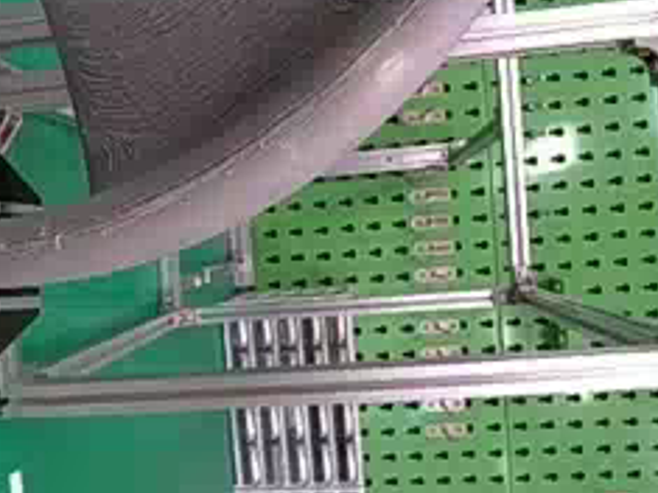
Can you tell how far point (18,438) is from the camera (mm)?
404 millimeters.
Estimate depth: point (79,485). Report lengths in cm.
48.4 centimeters.
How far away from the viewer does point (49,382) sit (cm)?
36.6 centimeters.
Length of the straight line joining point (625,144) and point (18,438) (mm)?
1115 millimeters.
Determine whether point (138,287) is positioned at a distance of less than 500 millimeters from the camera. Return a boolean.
False
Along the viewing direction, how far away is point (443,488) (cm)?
117.9 centimeters.
